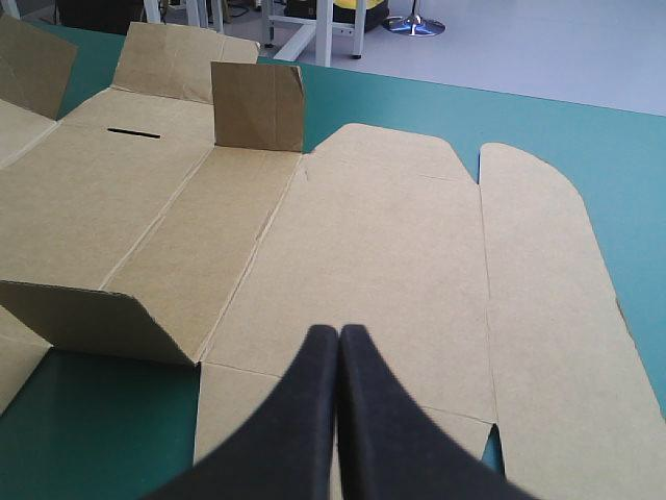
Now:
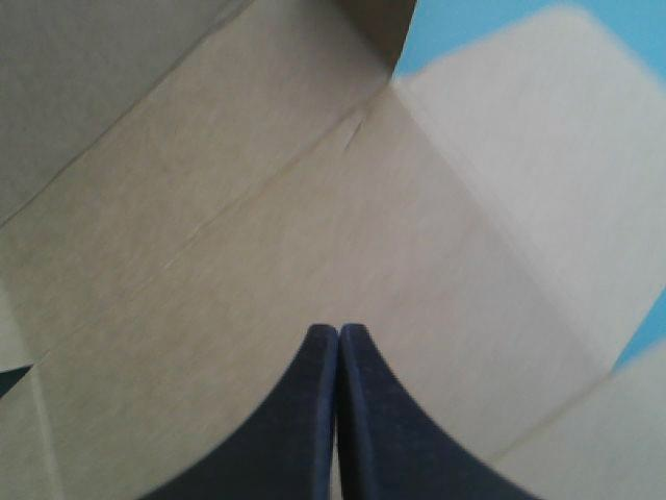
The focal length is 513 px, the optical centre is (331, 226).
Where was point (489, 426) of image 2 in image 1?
[485, 404]
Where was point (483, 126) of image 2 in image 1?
[458, 185]
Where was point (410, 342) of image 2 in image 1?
[404, 334]
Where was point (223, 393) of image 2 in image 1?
[222, 370]
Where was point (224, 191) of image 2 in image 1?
[230, 218]
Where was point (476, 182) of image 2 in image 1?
[455, 222]
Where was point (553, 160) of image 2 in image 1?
[519, 210]
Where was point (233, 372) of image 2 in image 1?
[233, 353]
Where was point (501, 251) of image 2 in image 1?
[482, 270]
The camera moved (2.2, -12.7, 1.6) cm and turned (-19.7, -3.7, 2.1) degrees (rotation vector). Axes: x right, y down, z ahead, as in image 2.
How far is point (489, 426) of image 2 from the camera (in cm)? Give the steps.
In image 1: (485, 404)
Lens distortion: small
Corrected for the turn = (485, 404) rotated by (19.7, 3.7, -2.1) degrees = (516, 217)
Parallax in y = 217 - 426 = -209 px
Pixels from centre = 217 - 226 = -9 px
Depth = (focal length * move down - pixels from centre * move ahead) / parallax = (513 * (-12.7) - (-9) * 1.6) / (-209) = (-6515.1 - (-14.4)) / (-209) = -6500.7 / (-209) = 31.1 cm
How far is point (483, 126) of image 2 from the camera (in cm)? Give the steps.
In image 1: (458, 185)
Lens distortion: small
Corrected for the turn = (458, 185) rotated by (19.7, 3.7, -2.1) degrees = (503, -14)
Parallax in y = -14 - 126 = -140 px
Pixels from centre = -14 - 226 = -240 px
Depth = (focal length * move down - pixels from centre * move ahead) / parallax = (513 * (-12.7) - (-240) * 1.6) / (-140) = (-6515.1 - (-384)) / (-140) = -6131.1 / (-140) = 43.8 cm
